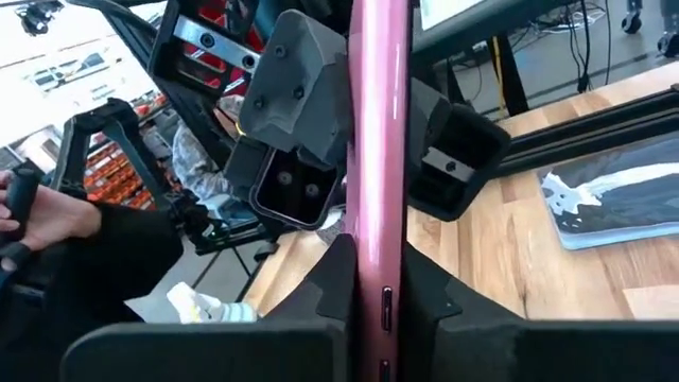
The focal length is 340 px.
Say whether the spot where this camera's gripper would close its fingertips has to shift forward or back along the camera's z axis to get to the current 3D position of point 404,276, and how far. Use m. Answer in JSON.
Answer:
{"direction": "back", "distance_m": 0.033}

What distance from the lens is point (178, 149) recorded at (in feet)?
5.809

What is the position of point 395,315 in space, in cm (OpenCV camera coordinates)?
(1.3, 2.7, 7.6)

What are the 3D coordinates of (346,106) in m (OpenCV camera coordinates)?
(0.003, -0.027, 0.108)

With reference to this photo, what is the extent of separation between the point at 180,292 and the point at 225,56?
0.191m

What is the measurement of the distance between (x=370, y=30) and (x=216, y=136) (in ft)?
2.018

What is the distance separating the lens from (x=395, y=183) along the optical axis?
2.98 inches

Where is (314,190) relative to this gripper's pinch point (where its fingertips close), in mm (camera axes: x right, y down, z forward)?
(-25, -20, 95)

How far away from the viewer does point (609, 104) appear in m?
0.544

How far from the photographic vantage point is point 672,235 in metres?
0.333

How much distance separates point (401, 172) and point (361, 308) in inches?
1.24

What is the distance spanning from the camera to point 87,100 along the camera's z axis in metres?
3.657

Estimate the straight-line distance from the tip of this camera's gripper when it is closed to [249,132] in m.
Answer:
0.082

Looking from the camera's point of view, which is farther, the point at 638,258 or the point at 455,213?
the point at 638,258

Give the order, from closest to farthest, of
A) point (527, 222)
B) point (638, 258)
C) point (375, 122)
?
point (375, 122), point (638, 258), point (527, 222)

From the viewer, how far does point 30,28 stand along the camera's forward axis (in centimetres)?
335.6

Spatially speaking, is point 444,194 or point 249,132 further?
point 444,194

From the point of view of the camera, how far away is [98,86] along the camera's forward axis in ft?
12.237

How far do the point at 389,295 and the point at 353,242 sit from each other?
21 millimetres

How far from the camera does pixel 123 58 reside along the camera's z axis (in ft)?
12.780

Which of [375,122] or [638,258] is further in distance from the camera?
[638,258]

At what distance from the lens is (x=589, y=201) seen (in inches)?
15.97

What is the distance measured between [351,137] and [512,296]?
34.0cm

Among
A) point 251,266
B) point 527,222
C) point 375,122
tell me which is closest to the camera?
point 375,122

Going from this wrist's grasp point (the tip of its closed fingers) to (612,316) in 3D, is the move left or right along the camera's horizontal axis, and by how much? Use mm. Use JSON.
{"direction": "right", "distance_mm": 232}

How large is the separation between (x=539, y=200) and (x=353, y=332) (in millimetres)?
468

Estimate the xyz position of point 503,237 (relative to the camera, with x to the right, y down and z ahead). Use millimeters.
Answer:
(209, 56, 435)
